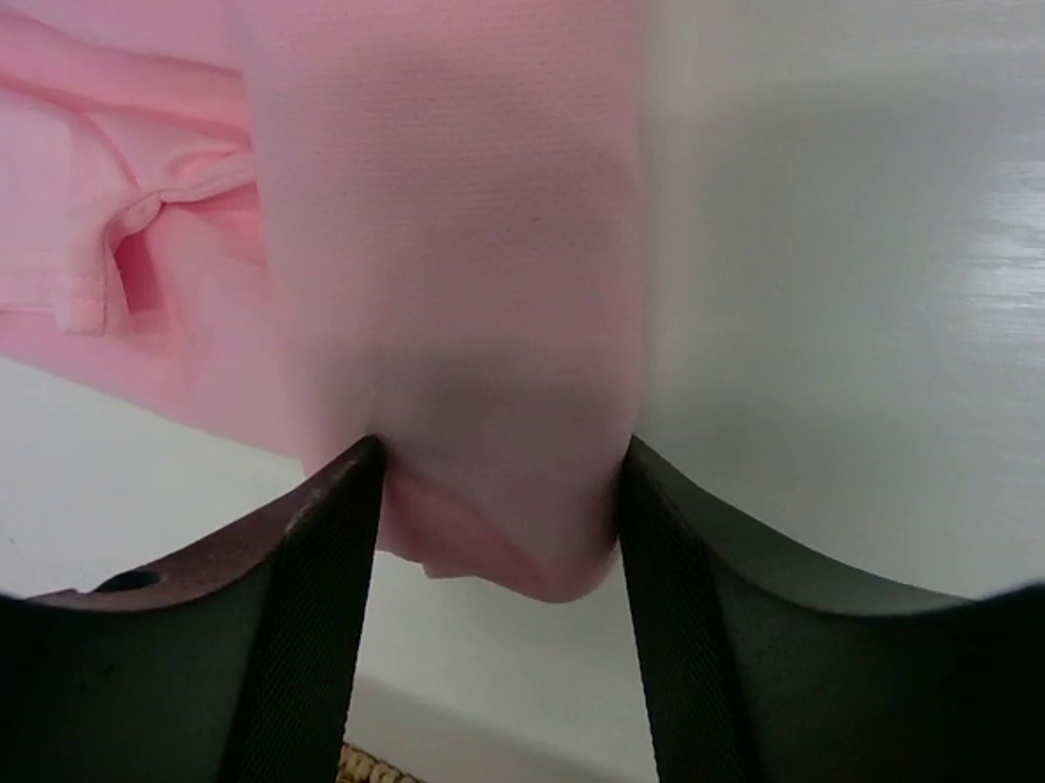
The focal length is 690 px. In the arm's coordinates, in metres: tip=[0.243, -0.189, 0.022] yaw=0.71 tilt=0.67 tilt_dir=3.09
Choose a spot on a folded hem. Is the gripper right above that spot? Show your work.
Folded hem: at (475, 380)
Where the gripper would land: (492, 449)
Gap right in the image ~ 0.003 m
Gap up in the image ~ 0.021 m
Image right, in the arm's axes = (cos(yaw), sin(yaw)) = (cos(0.71), sin(0.71)) = (0.758, 0.652)
Image up, in the arm's axes = (-sin(yaw), cos(yaw)) = (-0.652, 0.758)
Move = gap right * image right + gap up * image up = 0.003 * (0.758, 0.652) + 0.021 * (-0.652, 0.758) = (-0.011, 0.018) m
Target = tip + move = (0.243, -0.189) + (-0.011, 0.018) = (0.232, -0.171) m
Length of the move = sqrt((-0.011)**2 + 0.018**2) = 0.021 m
Lined up (within 0.02 m)? 0.021 >= 0.02, so no
